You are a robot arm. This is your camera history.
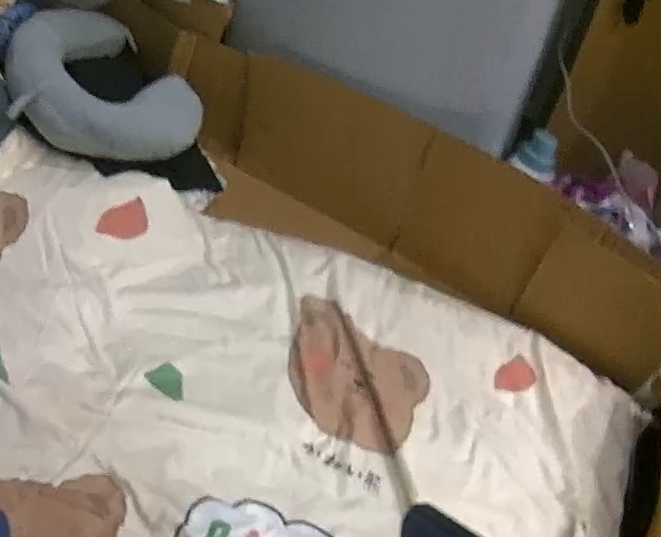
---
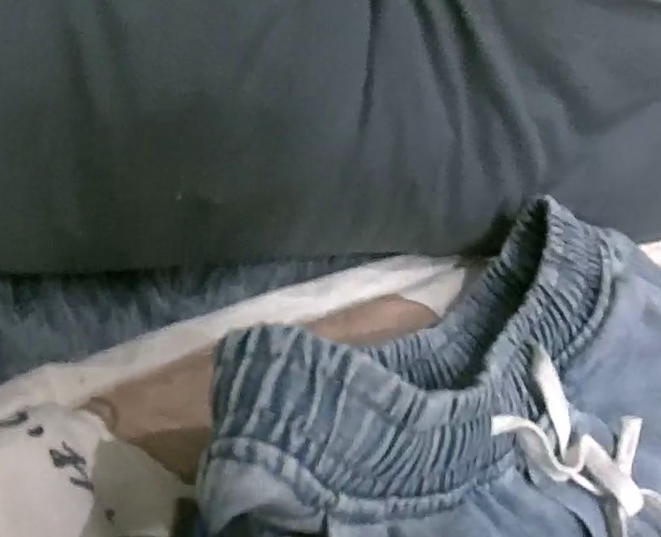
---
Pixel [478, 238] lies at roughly 38.4 cm from the camera.
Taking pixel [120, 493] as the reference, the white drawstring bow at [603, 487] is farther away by 4.9 cm.
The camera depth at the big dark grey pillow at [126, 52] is 19.7 cm.
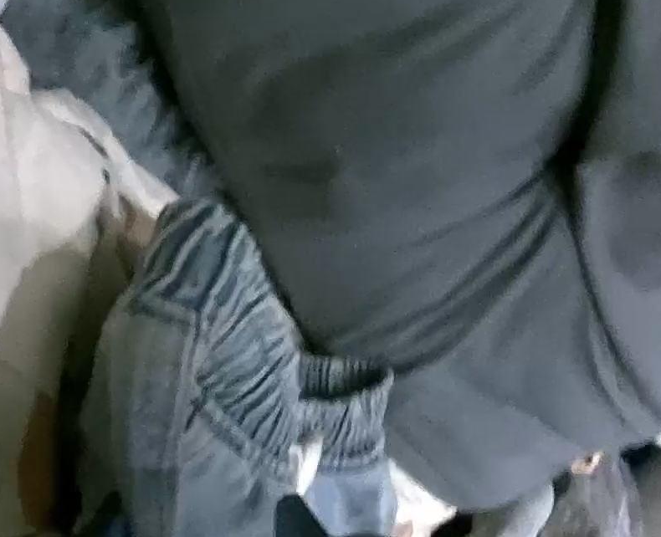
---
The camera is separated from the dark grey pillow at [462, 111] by 26.0 cm.
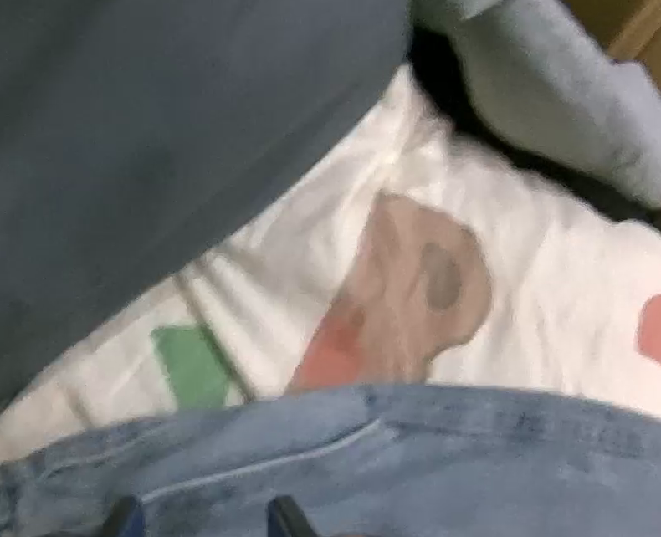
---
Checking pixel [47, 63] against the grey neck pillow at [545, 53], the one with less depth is pixel [47, 63].
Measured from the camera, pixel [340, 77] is 26.2 cm away.
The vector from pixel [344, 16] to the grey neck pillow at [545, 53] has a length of 11.6 cm.
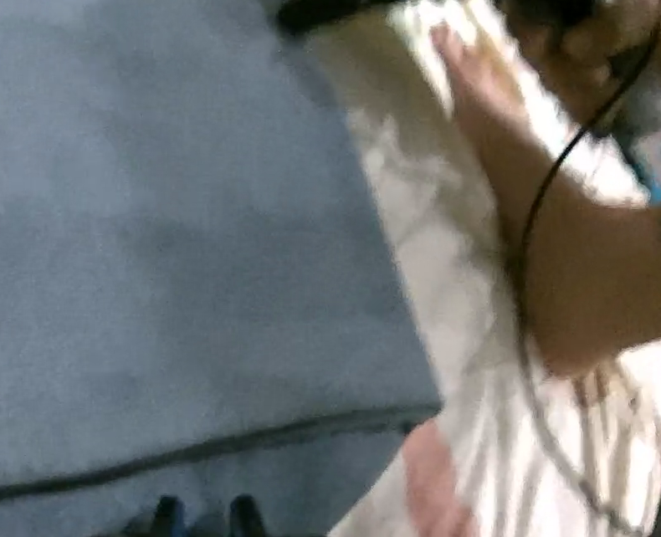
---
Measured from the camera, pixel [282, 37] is 24.1 cm away.
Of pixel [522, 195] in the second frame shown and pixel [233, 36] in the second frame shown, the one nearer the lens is pixel [233, 36] in the second frame shown.
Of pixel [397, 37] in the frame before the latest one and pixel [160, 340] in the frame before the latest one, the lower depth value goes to pixel [160, 340] in the frame before the latest one.
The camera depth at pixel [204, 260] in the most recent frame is 17.5 cm.
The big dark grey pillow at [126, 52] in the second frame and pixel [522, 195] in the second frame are 25.3 cm apart.
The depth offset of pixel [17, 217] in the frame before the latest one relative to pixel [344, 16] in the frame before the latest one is -8.7 cm.
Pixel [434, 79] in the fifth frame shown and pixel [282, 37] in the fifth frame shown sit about 12.7 cm from each other.
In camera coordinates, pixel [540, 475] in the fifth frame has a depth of 31.1 cm.
